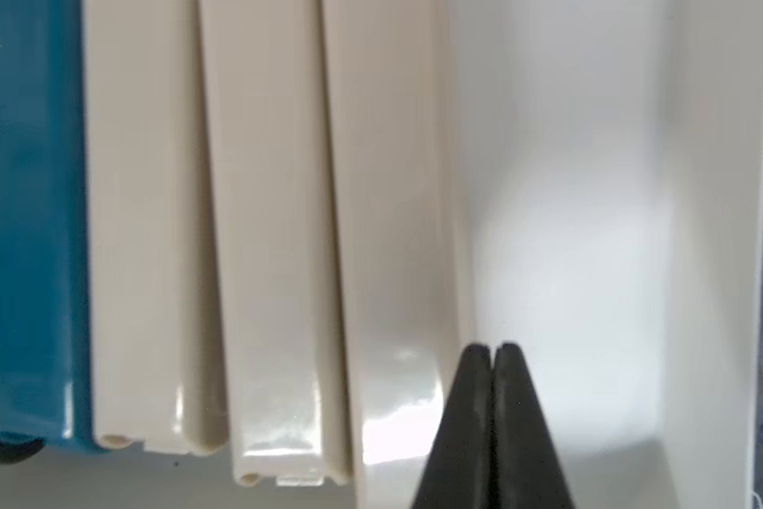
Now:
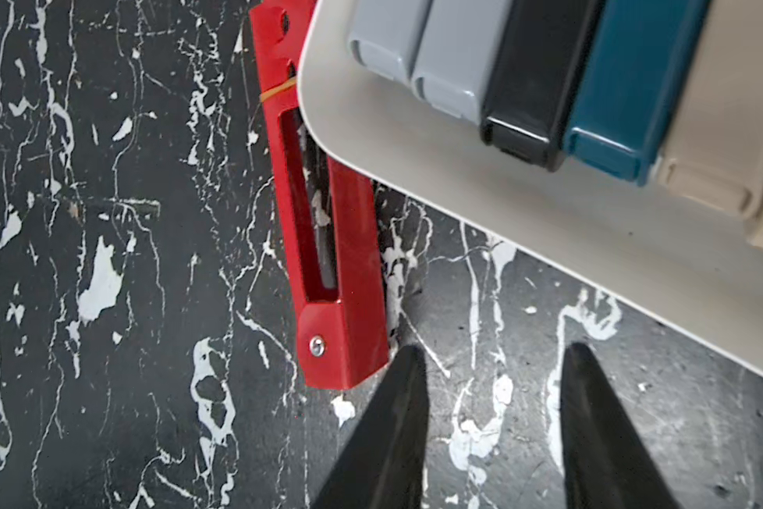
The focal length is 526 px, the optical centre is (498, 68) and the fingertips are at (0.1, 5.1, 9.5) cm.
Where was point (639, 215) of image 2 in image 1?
[137, 475]
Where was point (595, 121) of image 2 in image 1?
[16, 411]
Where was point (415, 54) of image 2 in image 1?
out of view
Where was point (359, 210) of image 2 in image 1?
out of view
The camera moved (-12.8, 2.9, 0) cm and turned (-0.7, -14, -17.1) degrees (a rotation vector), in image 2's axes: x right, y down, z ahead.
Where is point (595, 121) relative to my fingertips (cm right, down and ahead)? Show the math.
Same point in image 1: (16, 411)
Lens distortion: small
Corrected for the turn = (16, 411) rotated by (0.7, 14, 17.1) degrees = (154, 232)
Shift in x = 154 − 595 = -441 px
Pixels from centre = 154 − 498 = -344 px
Depth = (focal length × move right − pixels from centre × move ahead) ÷ shift = (526 × (-12.8) − (-344) × 0) ÷ (-441) = (-6732.8 − 0) ÷ (-441) = -6732.8 ÷ (-441) = 15.3 cm
Right of the camera = (x − centre x) × depth ÷ focal length = (595 − 498) × 15.3 ÷ 526 = 2.8 cm
Down from the camera = (y − centre y) × depth ÷ focal length = (121 − 68) × 15.3 ÷ 526 = 1.5 cm
From the fingertips = (right, down, depth) − fingertips = (2.8, 1.5, 15.3) − (0.1, 5.1, 9.5) = (2.7, -3.6, 5.8) cm
Between the fingers? no
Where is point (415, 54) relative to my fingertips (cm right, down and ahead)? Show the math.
Same point in image 1: out of view, so can't triangulate
Depth by eye ≈ 17.7 cm
Right of the camera = (x − centre x) × depth ÷ focal length = (415 − 498) × 17.7 ÷ 526 = -2.8 cm
Down from the camera = (y − centre y) × depth ÷ focal length = (54 − 68) × 17.7 ÷ 526 = -0.5 cm
From the fingertips = (right, down, depth) − fingertips = (-2.8, -0.5, 17.7) − (0.1, 5.1, 9.5) = (-2.9, -5.6, 8.2) cm
Between the fingers? no
